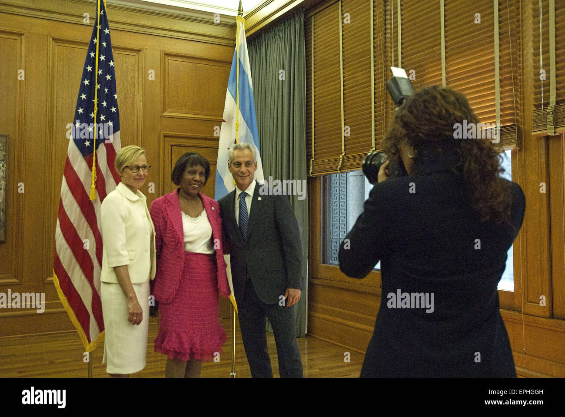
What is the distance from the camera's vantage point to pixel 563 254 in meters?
2.97

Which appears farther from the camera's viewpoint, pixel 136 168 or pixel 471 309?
pixel 136 168

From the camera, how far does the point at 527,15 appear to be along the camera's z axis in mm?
3166

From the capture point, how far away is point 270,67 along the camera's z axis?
5809mm

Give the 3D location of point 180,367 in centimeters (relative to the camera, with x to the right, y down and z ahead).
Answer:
(-56, 88, 265)

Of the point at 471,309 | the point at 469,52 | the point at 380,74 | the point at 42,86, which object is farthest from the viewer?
the point at 42,86

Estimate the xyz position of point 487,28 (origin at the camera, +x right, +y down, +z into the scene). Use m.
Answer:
(1.45, -1.27, 3.39)

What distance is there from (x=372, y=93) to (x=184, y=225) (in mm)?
2499

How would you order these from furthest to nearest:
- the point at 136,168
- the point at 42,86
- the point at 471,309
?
1. the point at 42,86
2. the point at 136,168
3. the point at 471,309

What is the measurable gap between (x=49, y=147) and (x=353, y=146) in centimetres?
335

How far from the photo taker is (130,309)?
2.47m

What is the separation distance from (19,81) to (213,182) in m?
2.44

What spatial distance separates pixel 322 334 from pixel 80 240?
287 cm

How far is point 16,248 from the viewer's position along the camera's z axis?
16.9ft

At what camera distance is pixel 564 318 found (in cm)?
297

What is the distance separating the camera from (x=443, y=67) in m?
3.68

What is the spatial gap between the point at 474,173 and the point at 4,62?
5479 mm

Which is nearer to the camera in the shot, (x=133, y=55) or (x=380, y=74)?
(x=380, y=74)

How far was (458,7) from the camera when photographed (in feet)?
11.9

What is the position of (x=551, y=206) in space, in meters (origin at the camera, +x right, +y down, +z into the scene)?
(1.71, -0.01, 3.05)

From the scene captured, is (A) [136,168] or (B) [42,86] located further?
(B) [42,86]

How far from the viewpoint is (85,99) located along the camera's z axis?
130 inches

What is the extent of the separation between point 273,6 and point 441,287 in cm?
509
